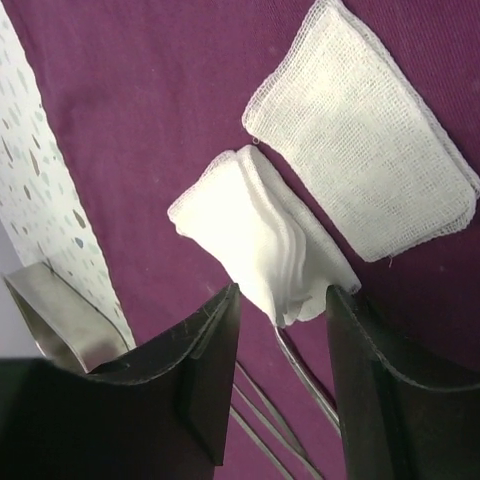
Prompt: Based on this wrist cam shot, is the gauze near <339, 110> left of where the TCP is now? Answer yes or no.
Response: No.

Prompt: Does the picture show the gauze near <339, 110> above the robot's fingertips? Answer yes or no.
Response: Yes.

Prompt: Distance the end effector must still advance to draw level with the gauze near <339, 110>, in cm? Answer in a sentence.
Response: Depth-wise, along the approach, the gauze near <339, 110> lies in front of the fingers by 2.0 cm.

